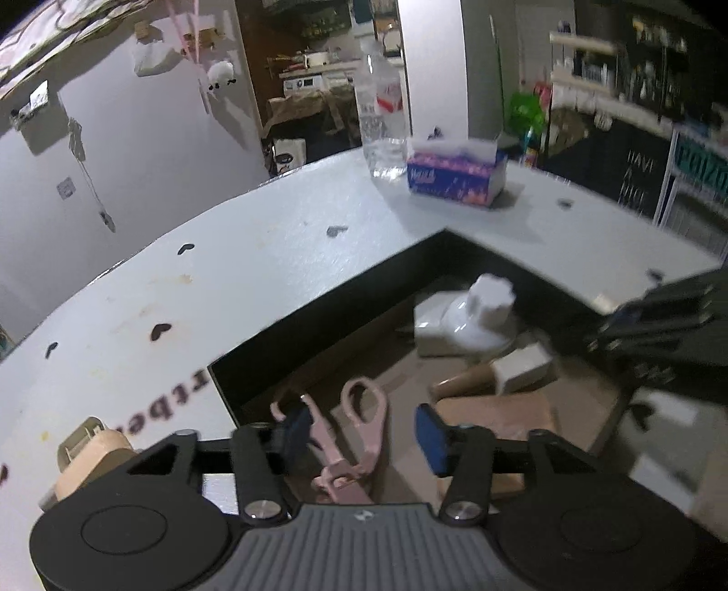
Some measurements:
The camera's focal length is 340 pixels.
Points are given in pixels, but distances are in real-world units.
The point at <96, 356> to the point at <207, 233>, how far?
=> approx. 24 cm
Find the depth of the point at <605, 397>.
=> approx. 20 cm
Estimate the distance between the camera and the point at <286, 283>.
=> approx. 33 cm
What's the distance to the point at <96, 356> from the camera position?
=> approx. 30 cm
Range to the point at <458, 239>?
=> approx. 24 cm
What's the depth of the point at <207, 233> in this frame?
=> approx. 45 cm
